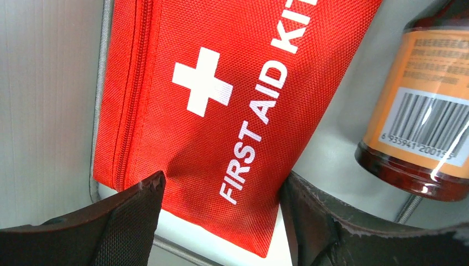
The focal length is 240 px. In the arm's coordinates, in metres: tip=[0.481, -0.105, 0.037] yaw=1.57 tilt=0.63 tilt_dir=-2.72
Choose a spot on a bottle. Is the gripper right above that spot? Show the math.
Bottle: pixel (412, 151)
Going straight down, the gripper lands at: (225, 175)
Offset right in the picture ≈ 0.086 m
Offset up in the picture ≈ 0.034 m
Picture right, in the arm's axes = (cos(yaw), sin(yaw)) = (cos(1.57), sin(1.57)) = (0.001, 1.000)
Picture up, in the arm's axes = (-sin(yaw), cos(yaw)) = (-1.000, 0.001)
Move = offset right × picture right + offset up × picture up = 0.086 × (0.001, 1.000) + 0.034 × (-1.000, 0.001) = (-0.034, 0.086) m
Target = tip + move = (0.481, -0.105) + (-0.034, 0.086) = (0.447, -0.019) m
Distance to move = √((-0.034)² + 0.086²) = 0.092 m
Lined up (within 0.02 m)? 0.092 ≥ 0.02, so no
